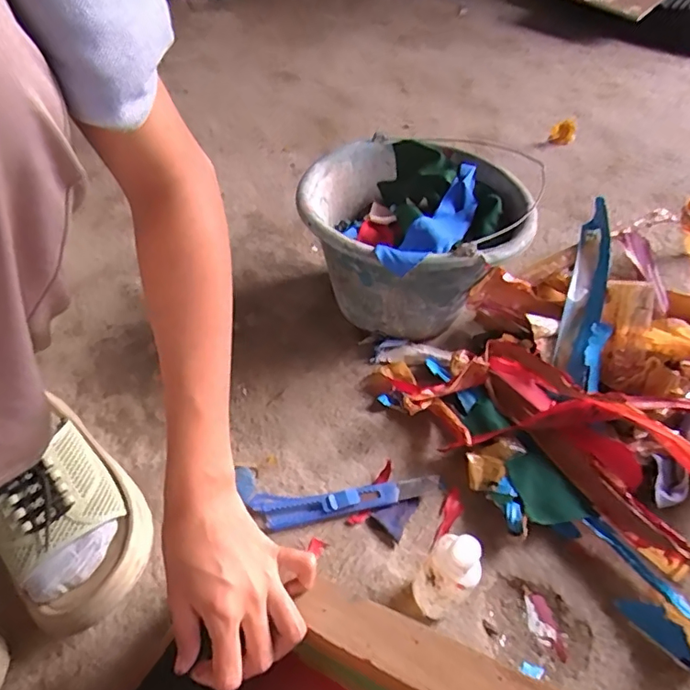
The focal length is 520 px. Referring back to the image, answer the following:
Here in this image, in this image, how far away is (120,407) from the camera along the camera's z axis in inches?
21.23

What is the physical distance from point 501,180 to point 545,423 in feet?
0.971

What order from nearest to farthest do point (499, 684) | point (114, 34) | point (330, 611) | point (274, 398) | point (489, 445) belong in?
1. point (114, 34)
2. point (499, 684)
3. point (330, 611)
4. point (489, 445)
5. point (274, 398)

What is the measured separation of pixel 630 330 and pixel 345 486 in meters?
0.346

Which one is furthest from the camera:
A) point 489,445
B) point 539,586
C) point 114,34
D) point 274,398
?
point 274,398

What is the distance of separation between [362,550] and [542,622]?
0.162 meters

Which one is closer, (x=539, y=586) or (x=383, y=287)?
(x=539, y=586)

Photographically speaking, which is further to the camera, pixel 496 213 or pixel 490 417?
pixel 496 213

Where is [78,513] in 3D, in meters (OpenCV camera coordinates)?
(-0.210, 0.132, 0.408)

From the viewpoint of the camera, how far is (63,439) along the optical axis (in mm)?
445

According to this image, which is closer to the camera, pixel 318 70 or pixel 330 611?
pixel 330 611

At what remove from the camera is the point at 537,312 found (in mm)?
603

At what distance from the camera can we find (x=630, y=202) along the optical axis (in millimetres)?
873

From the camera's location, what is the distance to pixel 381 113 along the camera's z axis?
3.167 feet

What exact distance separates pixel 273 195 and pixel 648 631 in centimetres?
71.1

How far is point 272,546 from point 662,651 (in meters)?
0.332

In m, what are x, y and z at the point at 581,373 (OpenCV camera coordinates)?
(0.251, 0.031, 0.550)

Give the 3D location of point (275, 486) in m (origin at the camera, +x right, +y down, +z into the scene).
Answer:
(-0.066, 0.134, 0.490)

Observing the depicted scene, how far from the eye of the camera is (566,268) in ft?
2.142

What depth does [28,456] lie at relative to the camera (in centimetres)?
35.6

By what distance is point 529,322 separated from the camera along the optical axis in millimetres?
584

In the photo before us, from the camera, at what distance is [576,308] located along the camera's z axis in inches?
23.59

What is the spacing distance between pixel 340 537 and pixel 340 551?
1.4cm
